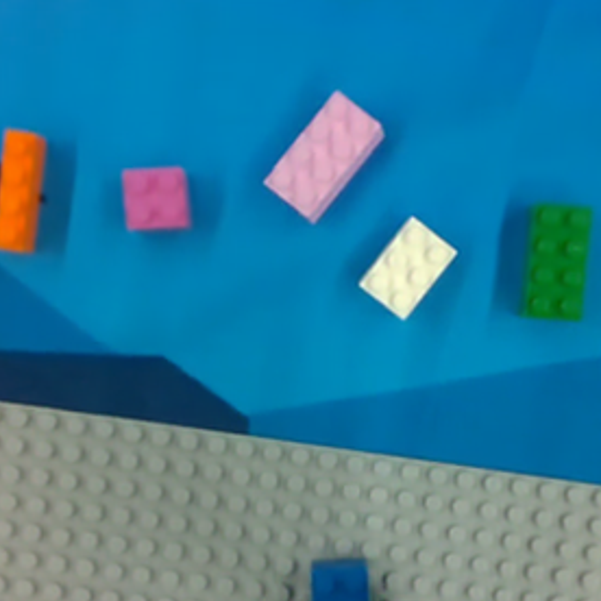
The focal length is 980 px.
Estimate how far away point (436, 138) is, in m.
0.280
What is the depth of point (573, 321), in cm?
28.3
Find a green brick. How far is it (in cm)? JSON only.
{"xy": [562, 223], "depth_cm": 27.3}
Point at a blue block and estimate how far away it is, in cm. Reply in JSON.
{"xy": [338, 575], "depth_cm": 27.7}
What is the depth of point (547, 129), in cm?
28.0
